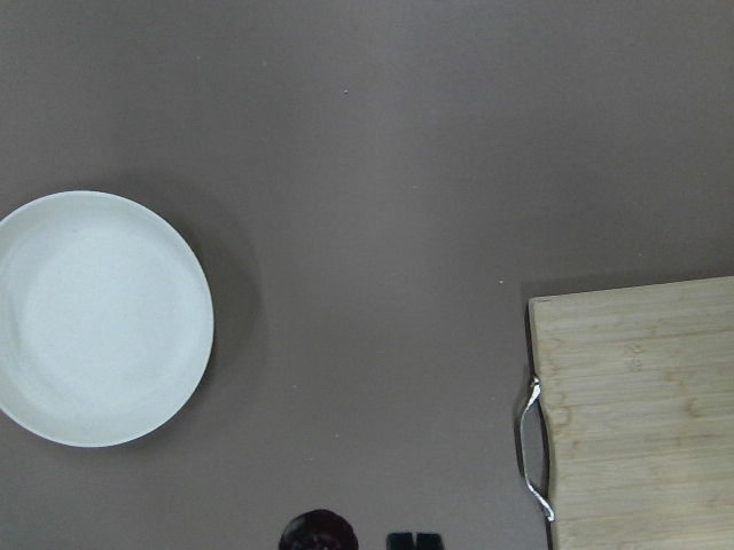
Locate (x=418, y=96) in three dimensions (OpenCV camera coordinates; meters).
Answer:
(0.039, -0.138, 0.416)

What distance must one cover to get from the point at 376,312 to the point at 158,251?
0.591 feet

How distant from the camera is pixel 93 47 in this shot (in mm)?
424

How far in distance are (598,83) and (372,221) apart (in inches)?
8.06

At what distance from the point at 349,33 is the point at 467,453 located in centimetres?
34.7

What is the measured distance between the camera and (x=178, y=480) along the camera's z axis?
437 mm

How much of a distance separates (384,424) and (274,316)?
12.5 centimetres

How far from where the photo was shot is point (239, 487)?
17.15 inches

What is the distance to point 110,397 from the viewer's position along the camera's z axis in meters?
0.43

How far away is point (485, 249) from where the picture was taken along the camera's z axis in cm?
42.1

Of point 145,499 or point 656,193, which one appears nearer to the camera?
point 656,193

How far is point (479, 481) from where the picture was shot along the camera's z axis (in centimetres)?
42.9

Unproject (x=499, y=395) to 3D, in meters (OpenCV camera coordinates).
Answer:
(0.105, 0.099, 0.426)

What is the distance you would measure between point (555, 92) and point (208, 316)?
1.047 feet

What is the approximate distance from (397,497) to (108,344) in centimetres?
26.6

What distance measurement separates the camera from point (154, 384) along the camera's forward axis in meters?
0.43

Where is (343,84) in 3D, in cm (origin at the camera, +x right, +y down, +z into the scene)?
(-2.0, -14.9, 41.7)

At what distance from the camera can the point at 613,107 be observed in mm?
410

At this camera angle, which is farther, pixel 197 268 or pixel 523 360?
pixel 523 360

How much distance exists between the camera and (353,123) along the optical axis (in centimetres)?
41.9

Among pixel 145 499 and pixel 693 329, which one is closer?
pixel 693 329
